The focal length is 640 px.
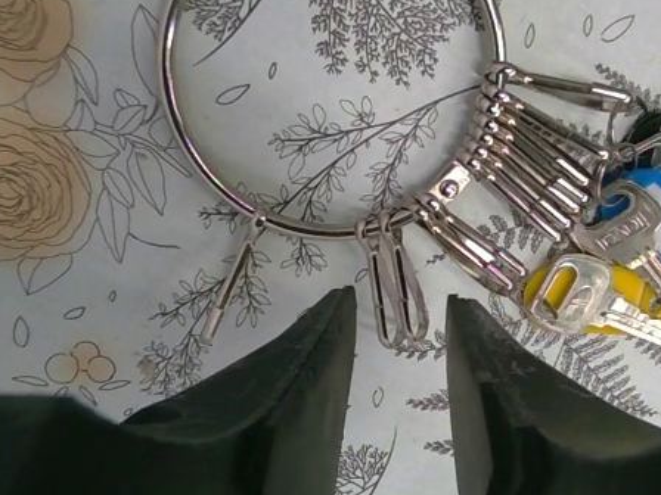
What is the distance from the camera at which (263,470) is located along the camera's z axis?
6.2 cm

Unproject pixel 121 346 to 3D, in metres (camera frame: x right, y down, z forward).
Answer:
(-0.056, 0.027, 0.180)

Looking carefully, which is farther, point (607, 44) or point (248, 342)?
point (248, 342)

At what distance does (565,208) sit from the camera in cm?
16.4

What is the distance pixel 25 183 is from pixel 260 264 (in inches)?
2.36

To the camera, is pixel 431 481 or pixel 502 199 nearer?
pixel 502 199

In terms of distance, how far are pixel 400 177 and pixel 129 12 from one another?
0.247ft

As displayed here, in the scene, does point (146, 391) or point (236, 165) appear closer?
point (236, 165)

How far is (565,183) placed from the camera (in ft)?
0.527

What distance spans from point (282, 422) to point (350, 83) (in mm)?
101

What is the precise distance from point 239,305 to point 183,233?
0.025 meters

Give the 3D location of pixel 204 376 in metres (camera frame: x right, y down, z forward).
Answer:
(-0.035, 0.036, 0.185)

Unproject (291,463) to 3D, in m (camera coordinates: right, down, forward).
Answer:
(-0.004, 0.026, 0.077)

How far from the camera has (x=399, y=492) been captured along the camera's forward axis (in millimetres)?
205

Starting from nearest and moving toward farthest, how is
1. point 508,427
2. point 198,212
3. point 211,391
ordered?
point 508,427, point 211,391, point 198,212

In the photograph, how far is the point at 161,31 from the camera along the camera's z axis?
5.81 inches

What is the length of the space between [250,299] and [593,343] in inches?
4.11

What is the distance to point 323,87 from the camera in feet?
0.515

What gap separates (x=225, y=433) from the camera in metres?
0.068

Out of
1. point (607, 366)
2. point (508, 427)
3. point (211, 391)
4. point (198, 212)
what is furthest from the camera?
point (607, 366)

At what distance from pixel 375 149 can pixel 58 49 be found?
0.077 metres

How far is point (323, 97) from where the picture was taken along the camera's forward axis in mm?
158

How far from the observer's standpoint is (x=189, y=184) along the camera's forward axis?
165mm
